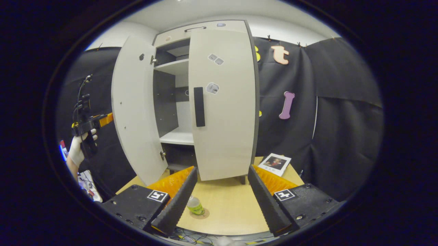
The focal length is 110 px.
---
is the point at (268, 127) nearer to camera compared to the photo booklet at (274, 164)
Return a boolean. False
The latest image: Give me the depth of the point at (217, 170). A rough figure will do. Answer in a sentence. The photo places the point at (217, 170) at a depth of 19 inches.
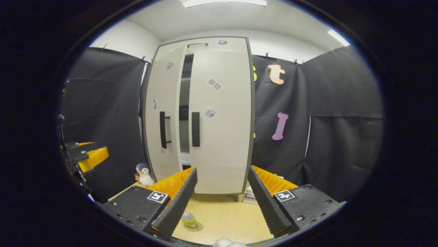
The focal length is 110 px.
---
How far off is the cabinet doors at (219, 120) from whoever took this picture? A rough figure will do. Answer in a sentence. The camera's distance to the cabinet doors at (219, 120) comes out to 17 inches.
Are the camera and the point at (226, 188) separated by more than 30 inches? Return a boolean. False
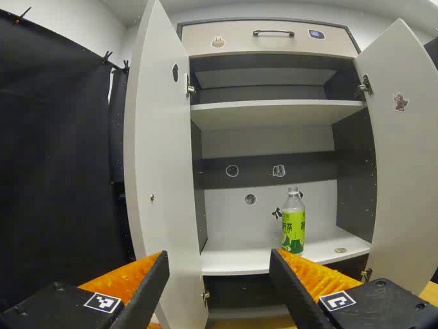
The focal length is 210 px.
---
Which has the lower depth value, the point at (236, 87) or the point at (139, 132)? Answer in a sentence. The nearer to the camera, of the point at (236, 87) and the point at (139, 132), is the point at (139, 132).
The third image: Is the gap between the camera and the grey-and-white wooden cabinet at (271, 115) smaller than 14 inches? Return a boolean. False
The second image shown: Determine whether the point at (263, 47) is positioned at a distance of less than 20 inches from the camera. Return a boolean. False
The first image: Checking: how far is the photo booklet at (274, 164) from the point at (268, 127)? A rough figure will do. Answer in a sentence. From the photo booklet at (274, 164) to the point at (268, 127) it is 19 inches.
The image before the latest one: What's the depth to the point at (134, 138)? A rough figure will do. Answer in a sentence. In camera coordinates, the point at (134, 138) has a depth of 40 inches.
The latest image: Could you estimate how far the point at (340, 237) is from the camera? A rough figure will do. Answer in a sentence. Along the camera's viewing axis, the point at (340, 237) is 21 inches out.
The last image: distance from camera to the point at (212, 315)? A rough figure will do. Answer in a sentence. Relative to the camera, the point at (212, 315) sits at a depth of 17 inches.
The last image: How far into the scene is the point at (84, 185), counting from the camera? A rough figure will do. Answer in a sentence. Along the camera's viewing axis, the point at (84, 185) is 31 inches out.
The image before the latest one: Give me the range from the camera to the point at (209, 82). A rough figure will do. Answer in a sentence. The z-distance from the camera to the point at (209, 82) is 17 inches.
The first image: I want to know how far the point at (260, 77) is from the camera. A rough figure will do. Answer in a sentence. The point at (260, 77) appears at a camera distance of 35 inches.
